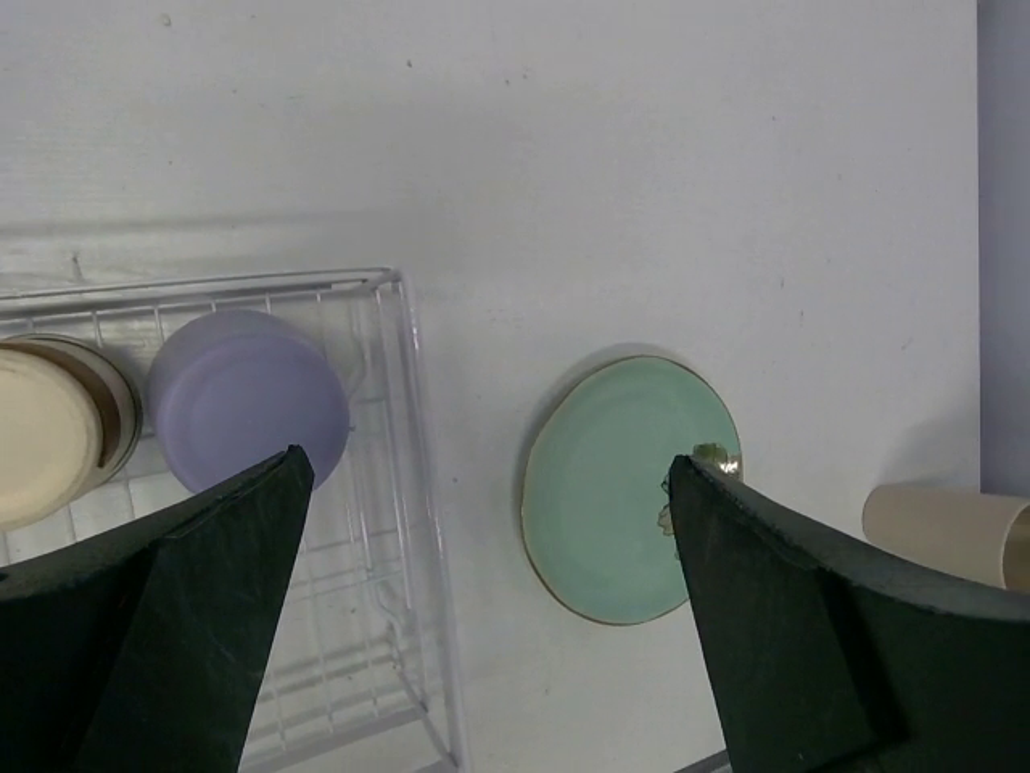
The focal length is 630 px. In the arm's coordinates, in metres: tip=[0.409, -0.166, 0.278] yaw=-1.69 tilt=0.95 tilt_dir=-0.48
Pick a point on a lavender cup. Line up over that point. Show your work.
Lavender cup: at (250, 395)
Where the gripper would land: (315, 413)
Offset right in the picture ≈ -0.047 m
Offset up in the picture ≈ 0.015 m
Picture right, in the arm's axes = (cos(yaw), sin(yaw)) = (cos(-1.69), sin(-1.69)) = (-0.119, -0.993)
Picture up, in the arm's axes = (-sin(yaw), cos(yaw)) = (0.993, -0.119)
Move = offset right × picture right + offset up × picture up = -0.047 × (-0.119, -0.993) + 0.015 × (0.993, -0.119) = (0.020, 0.045) m
New position = tip + move = (0.409, -0.166) + (0.020, 0.045) = (0.429, -0.121) m
Distance to move = √(0.020² + 0.045²) = 0.049 m
Already lined up (within 0.02 m)? 0.049 ≥ 0.02, so no
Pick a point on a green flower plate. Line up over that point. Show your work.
Green flower plate: at (628, 491)
Where the gripper would land: (315, 413)
Offset right in the picture ≈ 0.229 m
Offset up in the picture ≈ -0.061 m
Picture right, in the arm's axes = (cos(yaw), sin(yaw)) = (cos(-1.69), sin(-1.69)) = (-0.119, -0.993)
Picture up, in the arm's axes = (-sin(yaw), cos(yaw)) = (0.993, -0.119)
Move = offset right × picture right + offset up × picture up = 0.229 × (-0.119, -0.993) + (-0.061) × (0.993, -0.119) = (-0.088, -0.220) m
New position = tip + move = (0.409, -0.166) + (-0.088, -0.220) = (0.321, -0.386) m
Distance to move = √((-0.088)² + (-0.220)²) = 0.237 m
Already lined up (within 0.02 m)? 0.237 ≥ 0.02, so no
